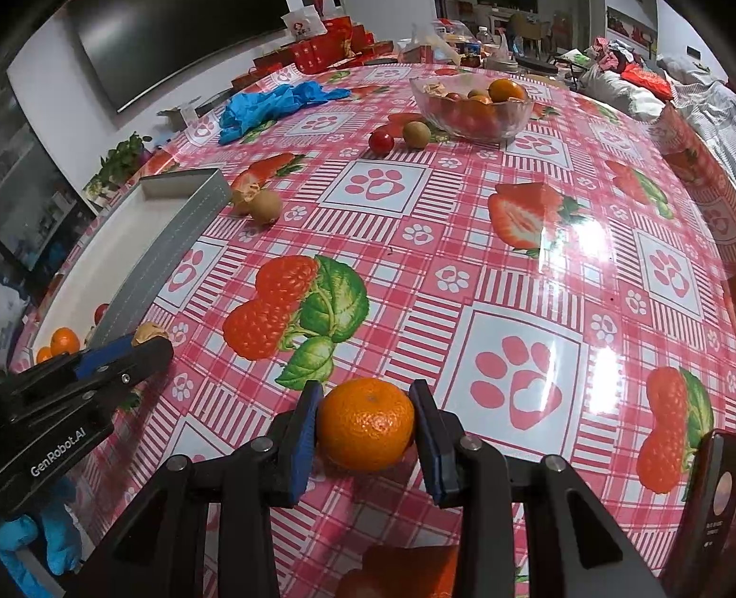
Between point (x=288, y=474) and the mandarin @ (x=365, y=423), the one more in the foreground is point (x=288, y=474).
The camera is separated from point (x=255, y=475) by 0.061 m.
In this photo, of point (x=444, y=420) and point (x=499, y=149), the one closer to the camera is point (x=444, y=420).
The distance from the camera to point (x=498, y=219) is 0.179 m.
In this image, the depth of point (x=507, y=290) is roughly 0.148 m.
